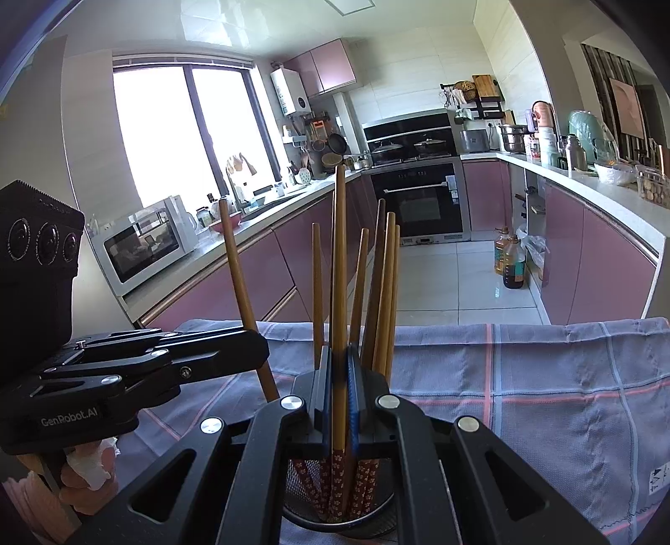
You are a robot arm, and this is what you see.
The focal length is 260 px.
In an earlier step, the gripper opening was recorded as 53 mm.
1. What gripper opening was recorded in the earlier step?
53 mm.
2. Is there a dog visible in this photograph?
No, there is no dog visible in the photograph.
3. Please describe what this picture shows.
The picture shows a black gripper in front of a dark holder containing several chopsticks on a checked tablecloth, with a kitchen with purple cabinets in the background.
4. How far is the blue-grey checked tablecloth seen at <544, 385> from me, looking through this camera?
About 0.18 m
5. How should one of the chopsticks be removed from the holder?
It should be gripped gently near its upper end and lifted straight up, so that the others are not disturbed.
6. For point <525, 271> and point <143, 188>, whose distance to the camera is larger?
Point <525, 271>
